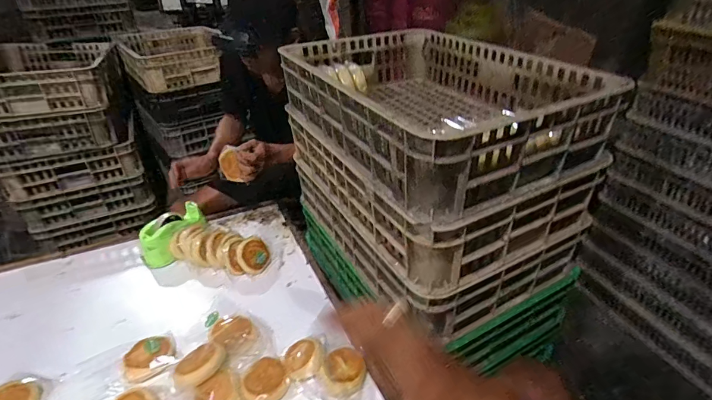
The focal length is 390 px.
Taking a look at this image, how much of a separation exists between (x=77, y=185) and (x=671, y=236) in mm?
1768

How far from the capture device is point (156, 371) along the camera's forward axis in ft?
2.73

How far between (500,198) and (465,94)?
0.45 metres

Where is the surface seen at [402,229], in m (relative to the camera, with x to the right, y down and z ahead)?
(0.069, 0.042, 0.575)

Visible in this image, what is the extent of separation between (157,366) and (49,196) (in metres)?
0.88

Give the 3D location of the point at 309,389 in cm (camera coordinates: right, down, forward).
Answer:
(-8.8, 36.8, 78.1)

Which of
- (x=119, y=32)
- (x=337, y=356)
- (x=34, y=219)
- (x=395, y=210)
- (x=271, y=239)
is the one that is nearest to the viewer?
(x=395, y=210)

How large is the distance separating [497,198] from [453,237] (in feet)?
0.29

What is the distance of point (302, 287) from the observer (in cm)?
102.5

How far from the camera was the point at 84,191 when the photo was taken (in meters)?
1.39

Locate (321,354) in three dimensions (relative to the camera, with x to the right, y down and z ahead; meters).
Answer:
(-0.067, 0.314, 0.812)

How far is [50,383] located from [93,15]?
1.57 metres

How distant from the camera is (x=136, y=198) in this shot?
1.47 meters

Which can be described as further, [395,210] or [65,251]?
[65,251]

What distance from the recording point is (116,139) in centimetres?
141.4

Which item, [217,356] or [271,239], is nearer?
[217,356]

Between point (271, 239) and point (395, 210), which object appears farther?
point (271, 239)

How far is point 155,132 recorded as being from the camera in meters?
1.59

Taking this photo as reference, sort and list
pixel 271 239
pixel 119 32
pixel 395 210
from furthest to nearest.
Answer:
pixel 119 32
pixel 271 239
pixel 395 210

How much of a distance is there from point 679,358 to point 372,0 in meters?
2.04

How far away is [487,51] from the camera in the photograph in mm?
827

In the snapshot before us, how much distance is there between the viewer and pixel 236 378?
0.80m

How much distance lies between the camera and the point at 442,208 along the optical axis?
524mm
